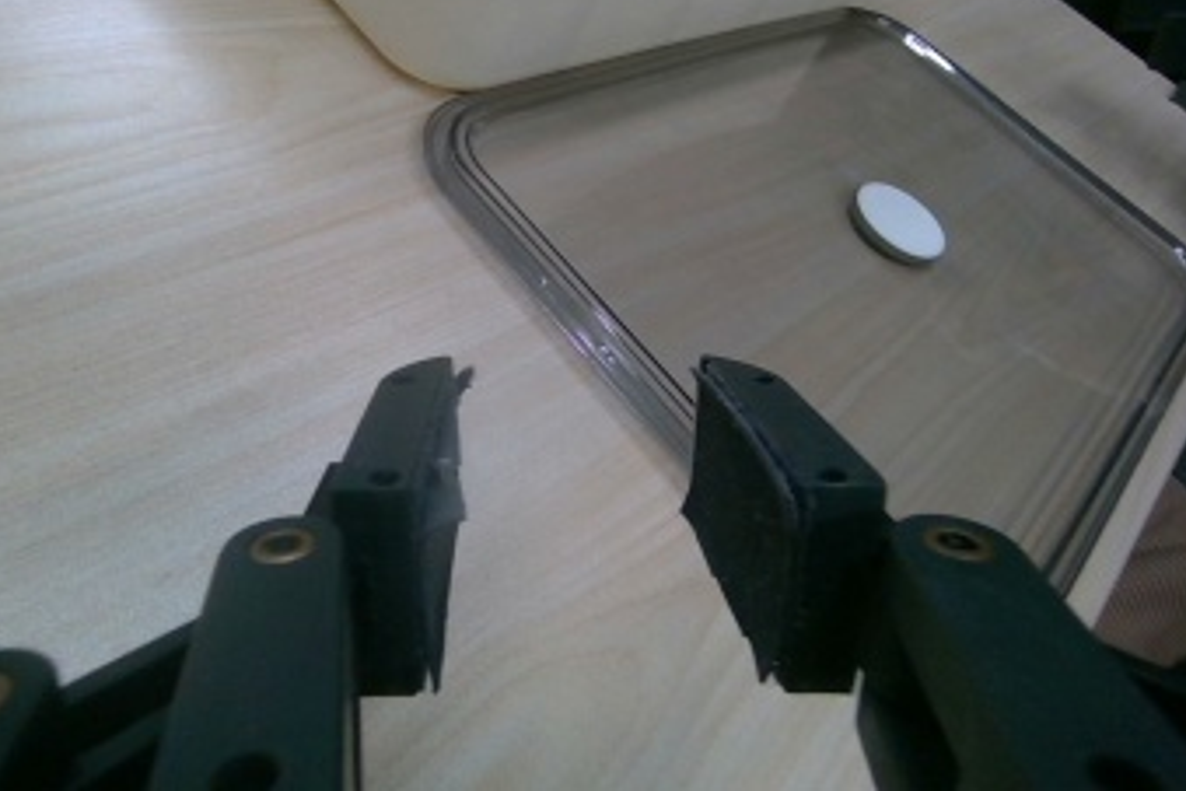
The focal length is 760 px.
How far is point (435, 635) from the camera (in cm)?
8.1
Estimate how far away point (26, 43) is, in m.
0.190
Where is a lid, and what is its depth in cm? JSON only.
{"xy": [659, 169], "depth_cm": 24.6}
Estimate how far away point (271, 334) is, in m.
0.168
